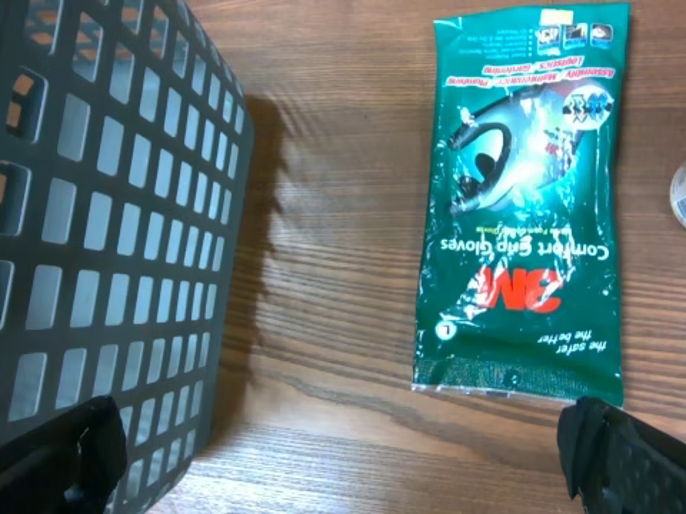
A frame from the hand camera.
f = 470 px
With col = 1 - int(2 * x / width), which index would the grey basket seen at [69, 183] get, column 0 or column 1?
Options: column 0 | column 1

column 1

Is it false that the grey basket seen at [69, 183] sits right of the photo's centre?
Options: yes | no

yes

